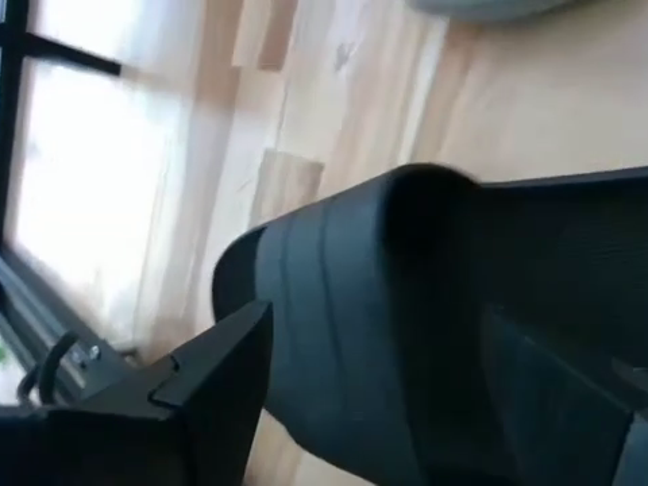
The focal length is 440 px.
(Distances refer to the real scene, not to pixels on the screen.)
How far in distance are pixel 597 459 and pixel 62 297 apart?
1.484 feet

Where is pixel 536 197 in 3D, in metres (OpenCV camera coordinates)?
(0.071, -0.015, 0.143)

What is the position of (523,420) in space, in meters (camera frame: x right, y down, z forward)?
(0.038, 0.034, 0.082)

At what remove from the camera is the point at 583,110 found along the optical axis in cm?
13.9

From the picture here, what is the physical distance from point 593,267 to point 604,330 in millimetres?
19

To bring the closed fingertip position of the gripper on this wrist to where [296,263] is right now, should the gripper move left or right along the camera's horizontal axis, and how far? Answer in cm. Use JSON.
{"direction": "left", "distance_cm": 2.4}

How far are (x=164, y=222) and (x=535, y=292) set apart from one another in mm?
243

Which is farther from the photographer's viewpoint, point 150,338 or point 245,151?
point 150,338

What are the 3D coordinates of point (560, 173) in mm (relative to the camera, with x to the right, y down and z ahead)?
(80, -23, 143)

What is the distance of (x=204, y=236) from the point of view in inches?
10.75

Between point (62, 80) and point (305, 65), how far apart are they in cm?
31.2

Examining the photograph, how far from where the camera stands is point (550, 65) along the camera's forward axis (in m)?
0.145

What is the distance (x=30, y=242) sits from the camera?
0.470 meters

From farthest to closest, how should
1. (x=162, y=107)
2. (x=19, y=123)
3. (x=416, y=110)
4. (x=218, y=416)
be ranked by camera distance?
(x=19, y=123) > (x=162, y=107) > (x=416, y=110) > (x=218, y=416)

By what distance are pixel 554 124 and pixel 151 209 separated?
26.2cm

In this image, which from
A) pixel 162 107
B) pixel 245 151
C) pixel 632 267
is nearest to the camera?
pixel 632 267

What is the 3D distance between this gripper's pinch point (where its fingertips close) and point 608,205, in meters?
0.081

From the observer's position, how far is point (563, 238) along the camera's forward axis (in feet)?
0.451

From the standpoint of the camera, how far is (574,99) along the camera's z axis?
0.461 feet

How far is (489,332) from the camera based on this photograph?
0.310 feet

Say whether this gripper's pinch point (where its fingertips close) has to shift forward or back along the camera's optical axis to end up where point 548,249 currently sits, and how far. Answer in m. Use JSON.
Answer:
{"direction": "forward", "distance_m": 0.032}

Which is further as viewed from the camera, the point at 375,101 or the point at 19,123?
the point at 19,123

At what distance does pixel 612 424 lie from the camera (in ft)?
0.194

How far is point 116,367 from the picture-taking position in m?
0.300

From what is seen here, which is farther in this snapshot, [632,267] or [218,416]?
[632,267]

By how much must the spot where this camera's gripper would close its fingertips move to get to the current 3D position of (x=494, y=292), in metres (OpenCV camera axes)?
(0.045, -0.003, 0.042)

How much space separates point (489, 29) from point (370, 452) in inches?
6.03
